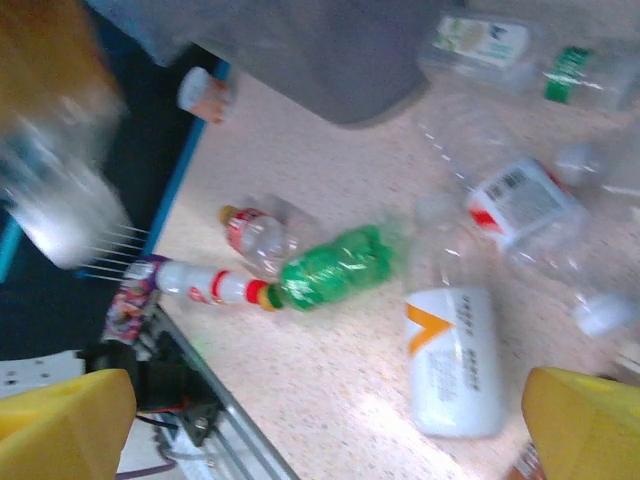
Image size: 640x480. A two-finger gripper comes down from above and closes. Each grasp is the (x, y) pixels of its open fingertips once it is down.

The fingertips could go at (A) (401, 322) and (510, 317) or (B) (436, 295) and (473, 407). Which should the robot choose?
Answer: A

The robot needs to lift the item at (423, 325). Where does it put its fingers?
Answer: [[404, 363], [515, 343]]

